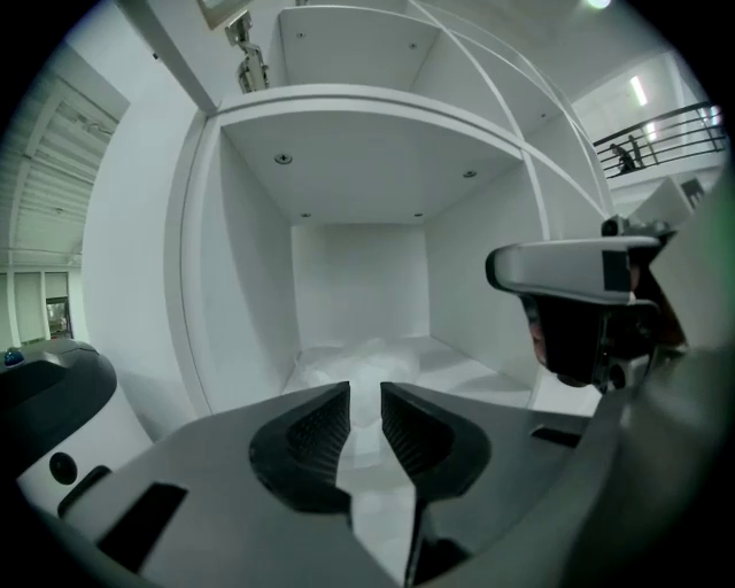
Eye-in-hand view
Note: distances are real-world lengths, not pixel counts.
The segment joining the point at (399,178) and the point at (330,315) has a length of 0.253 m.
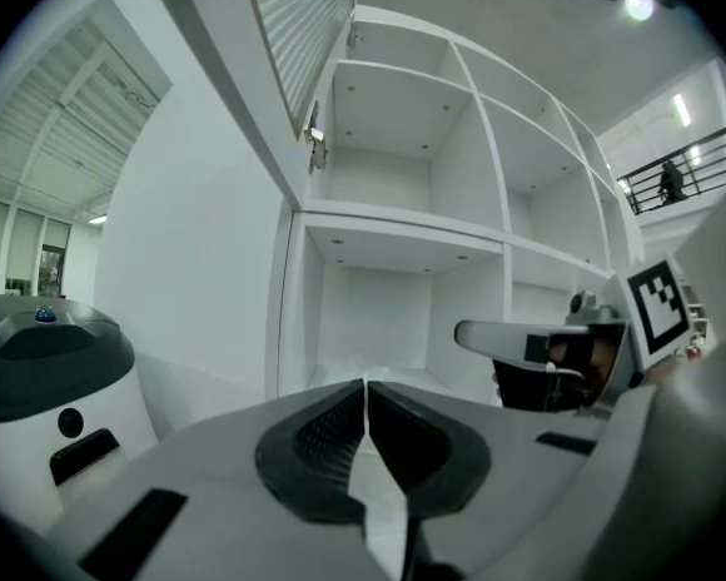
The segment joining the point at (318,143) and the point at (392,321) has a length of 0.378 m.
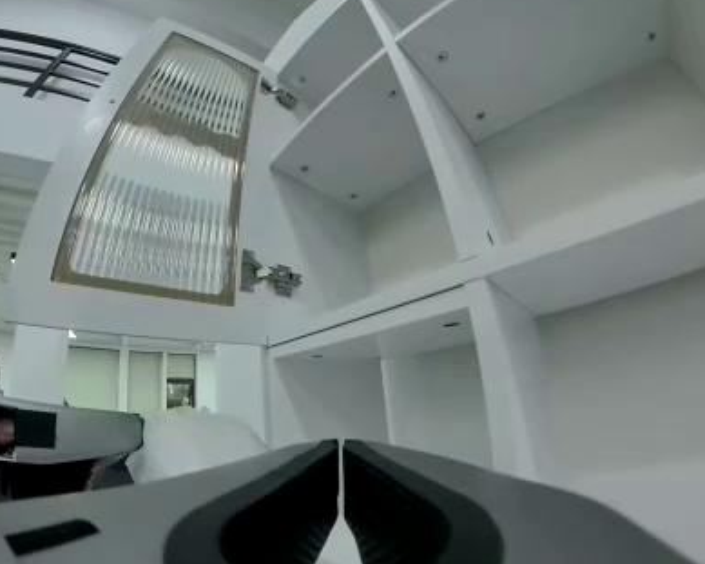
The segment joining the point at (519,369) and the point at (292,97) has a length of 0.690 m.
